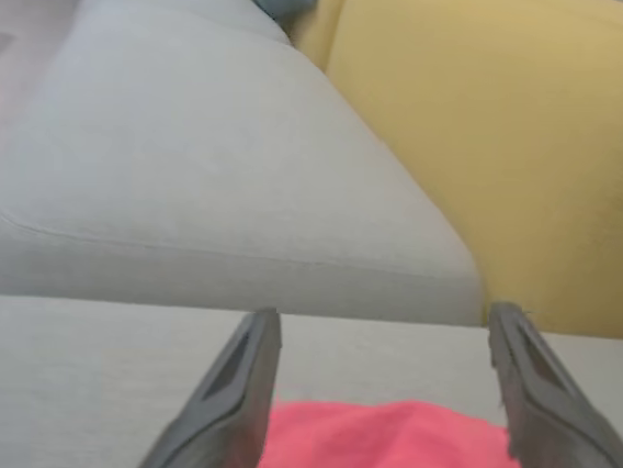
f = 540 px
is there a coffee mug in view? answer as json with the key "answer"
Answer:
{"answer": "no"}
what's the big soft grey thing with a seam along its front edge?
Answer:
a sofa cushion
Straight-line distance, the yellow backrest seen at (557, 141) to point (132, 82) in cm?
Answer:
58.0
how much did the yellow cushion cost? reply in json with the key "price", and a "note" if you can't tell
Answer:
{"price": null, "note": "can't tell the price from a photo"}
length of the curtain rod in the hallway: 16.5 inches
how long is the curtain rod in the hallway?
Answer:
the curtain rod in the hallway is 16.5 inches long.
